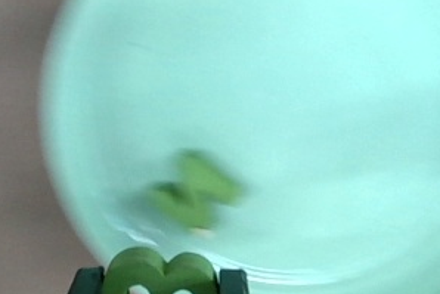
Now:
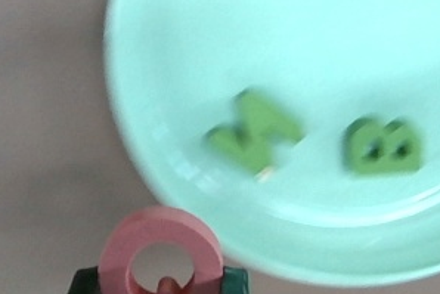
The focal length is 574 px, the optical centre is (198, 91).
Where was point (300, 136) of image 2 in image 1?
[241, 199]
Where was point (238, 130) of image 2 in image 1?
[178, 190]
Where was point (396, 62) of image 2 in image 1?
[335, 131]
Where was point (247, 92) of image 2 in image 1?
[189, 154]
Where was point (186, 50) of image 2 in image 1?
[130, 111]
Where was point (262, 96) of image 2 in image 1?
[203, 159]
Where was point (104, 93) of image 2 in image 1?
[50, 147]
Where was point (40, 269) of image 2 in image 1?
out of view
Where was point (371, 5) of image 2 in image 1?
[311, 75]
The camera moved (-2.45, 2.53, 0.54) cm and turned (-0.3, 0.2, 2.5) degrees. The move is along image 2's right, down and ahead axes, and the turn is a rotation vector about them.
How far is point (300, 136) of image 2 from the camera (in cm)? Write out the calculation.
In image 1: (241, 199)
Lens distortion: small
With the camera's turn undone = (241, 199) rotated by (0.3, -0.2, -2.5) degrees = (244, 194)
Shift in y = 194 − 136 = 58 px
Pixels from centre = 194 − 91 = 103 px
Depth = (focal length × move down − pixels from centre × move ahead) / shift = (574 × 2.53 − 103 × 0.54) / 58 = (1452.22 − 55.62) / 58 = 1396.6 / 58 = 24.1 cm
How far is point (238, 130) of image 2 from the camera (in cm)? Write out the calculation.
In image 1: (178, 190)
Lens distortion: small
With the camera's turn undone = (178, 190) rotated by (0.3, -0.2, -2.5) degrees = (180, 188)
Shift in x = 180 − 238 = -58 px
Pixels from centre = 180 − 198 = -18 px
Depth = (focal length × move right − pixels from centre × move ahead) / shift = (574 × (-2.45) − (-18) × 0.54) / (-58) = (-1406.3 − (-9.72)) / (-58) = -1396.58 / (-58) = 24.1 cm
